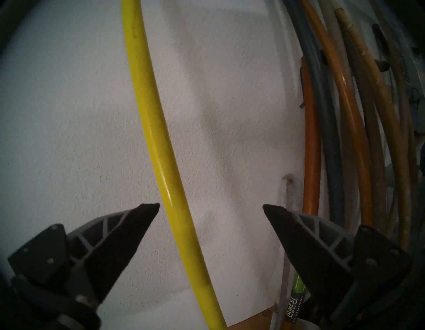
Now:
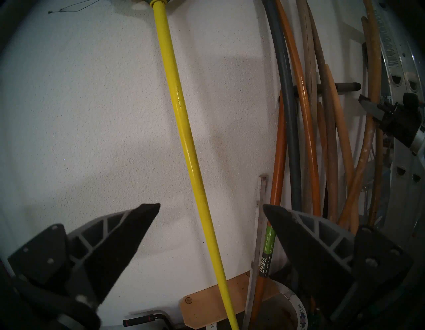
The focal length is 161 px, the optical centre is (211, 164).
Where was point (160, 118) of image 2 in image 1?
[122, 87]
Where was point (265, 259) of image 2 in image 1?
[295, 300]
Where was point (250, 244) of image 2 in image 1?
[269, 277]
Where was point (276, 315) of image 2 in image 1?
out of view
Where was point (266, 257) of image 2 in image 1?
[297, 297]
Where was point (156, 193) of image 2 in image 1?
[119, 205]
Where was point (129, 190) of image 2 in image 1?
[78, 199]
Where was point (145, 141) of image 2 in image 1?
[99, 122]
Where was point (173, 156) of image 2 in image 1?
[143, 147]
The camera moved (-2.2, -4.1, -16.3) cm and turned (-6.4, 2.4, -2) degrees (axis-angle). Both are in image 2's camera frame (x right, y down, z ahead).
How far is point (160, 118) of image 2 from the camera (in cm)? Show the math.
Same point in image 1: (122, 87)
Lens distortion: too large to triangulate
Estimated depth ≈ 37.5 cm
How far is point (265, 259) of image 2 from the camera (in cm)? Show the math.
Same point in image 1: (295, 300)
Lens distortion: too large to triangulate
Estimated depth ≈ 48.5 cm
